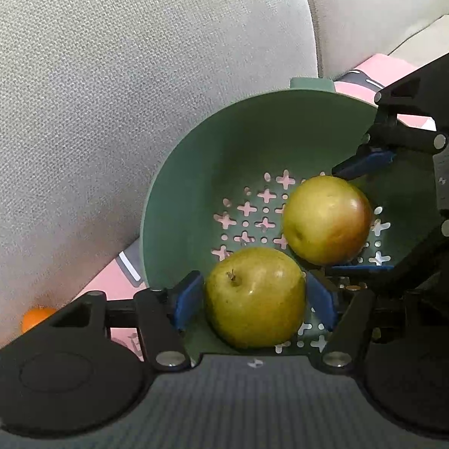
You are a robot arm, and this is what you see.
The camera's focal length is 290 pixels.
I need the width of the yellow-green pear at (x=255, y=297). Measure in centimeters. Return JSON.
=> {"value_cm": 4.6}
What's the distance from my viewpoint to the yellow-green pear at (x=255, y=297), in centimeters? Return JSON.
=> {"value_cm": 11.8}
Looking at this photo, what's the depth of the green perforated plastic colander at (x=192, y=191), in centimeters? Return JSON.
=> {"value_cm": 17.8}
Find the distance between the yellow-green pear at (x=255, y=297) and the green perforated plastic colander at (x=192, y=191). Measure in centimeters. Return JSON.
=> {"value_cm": 8.7}
